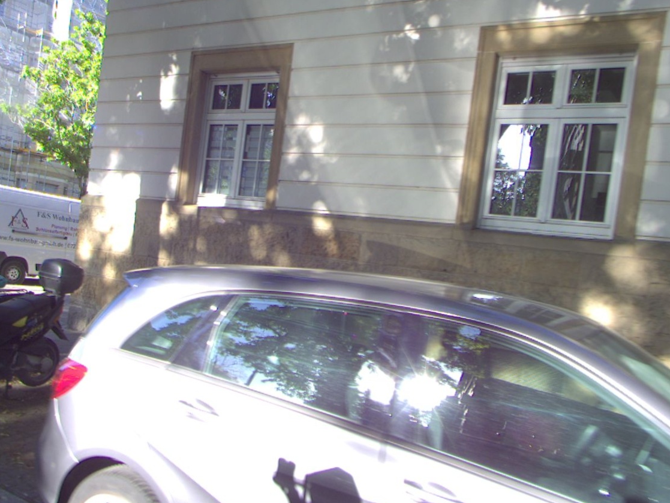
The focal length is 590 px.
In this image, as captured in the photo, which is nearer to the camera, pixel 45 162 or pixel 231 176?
pixel 231 176

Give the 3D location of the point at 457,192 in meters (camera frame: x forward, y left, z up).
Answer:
(6.33, -1.24, 0.58)

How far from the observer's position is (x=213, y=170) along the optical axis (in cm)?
800

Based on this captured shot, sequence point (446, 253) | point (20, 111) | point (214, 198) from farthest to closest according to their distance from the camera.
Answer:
point (20, 111) → point (214, 198) → point (446, 253)

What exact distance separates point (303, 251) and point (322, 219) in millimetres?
416

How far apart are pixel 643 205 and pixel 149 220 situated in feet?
19.1

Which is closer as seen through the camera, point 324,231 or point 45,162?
point 324,231

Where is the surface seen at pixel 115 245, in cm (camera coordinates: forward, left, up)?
(825, 317, 8)

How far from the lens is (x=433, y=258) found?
6.31 meters

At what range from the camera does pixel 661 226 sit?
558cm

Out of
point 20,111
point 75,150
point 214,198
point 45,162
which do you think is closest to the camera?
point 214,198

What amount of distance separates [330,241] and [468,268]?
5.11ft

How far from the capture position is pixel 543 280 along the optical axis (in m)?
5.85

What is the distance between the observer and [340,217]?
683cm

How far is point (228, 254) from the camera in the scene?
24.4ft

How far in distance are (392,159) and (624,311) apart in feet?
8.79

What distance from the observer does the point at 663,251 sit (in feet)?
18.0

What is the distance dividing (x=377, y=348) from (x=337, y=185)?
4881mm

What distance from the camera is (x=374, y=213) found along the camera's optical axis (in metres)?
6.71

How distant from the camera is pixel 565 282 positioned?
576cm

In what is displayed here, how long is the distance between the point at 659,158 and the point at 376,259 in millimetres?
2732

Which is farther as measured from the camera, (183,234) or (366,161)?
(183,234)

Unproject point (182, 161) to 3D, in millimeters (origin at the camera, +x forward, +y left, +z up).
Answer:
(7885, 2081, 1172)
